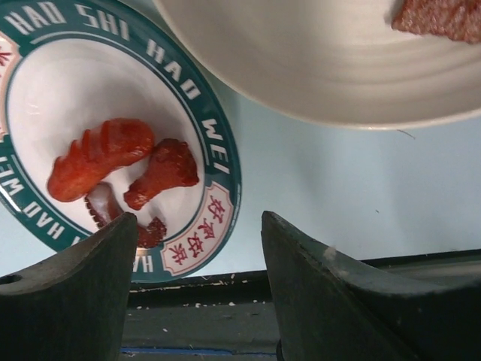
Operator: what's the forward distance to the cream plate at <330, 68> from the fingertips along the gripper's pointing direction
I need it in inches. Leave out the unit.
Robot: 1.9
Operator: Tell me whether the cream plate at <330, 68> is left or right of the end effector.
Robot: right
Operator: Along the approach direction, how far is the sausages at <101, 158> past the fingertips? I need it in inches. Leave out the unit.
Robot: 1.8
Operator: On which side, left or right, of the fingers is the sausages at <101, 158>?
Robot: left
